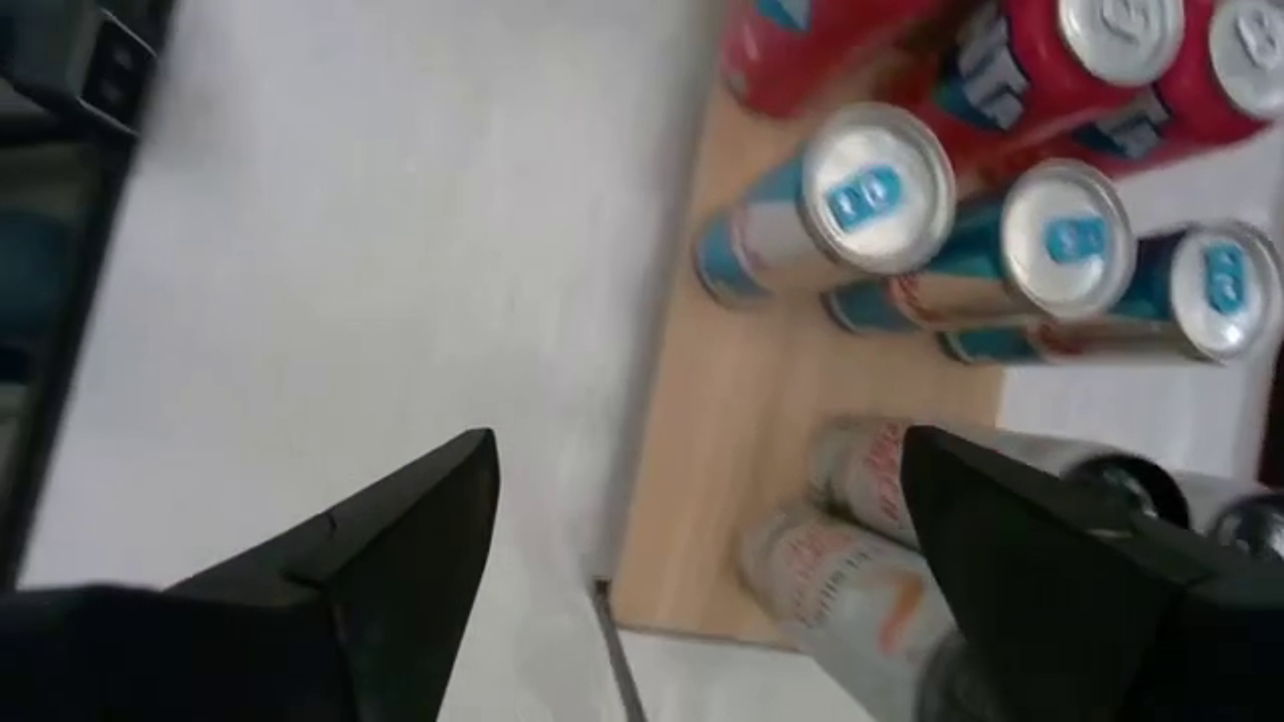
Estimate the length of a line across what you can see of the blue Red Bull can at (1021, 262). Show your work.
Real size ≈ 10.6 cm
Opposite edges: (880, 332), (1124, 213)
Size in pixels = √((1124 - 880)² + (332 - 213)²) = 271 px
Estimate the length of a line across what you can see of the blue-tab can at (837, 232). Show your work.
Real size ≈ 4.7 cm
Opposite edges: (782, 167), (875, 276)
Size in pixels = √((875 - 782)² + (276 - 167)²) = 143 px
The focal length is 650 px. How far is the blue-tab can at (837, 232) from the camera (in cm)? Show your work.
Distance from the camera = focal length × real size / size in pixels = 650 × 4.7 / 143 = 21.4 cm
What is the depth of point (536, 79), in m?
0.357
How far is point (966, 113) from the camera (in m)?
0.277
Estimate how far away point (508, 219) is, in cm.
35.3
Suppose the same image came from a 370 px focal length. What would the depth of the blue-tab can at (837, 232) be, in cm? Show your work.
Distance from the camera = focal length × real size / size in pixels = 370 × 4.7 / 143 = 12.2 cm
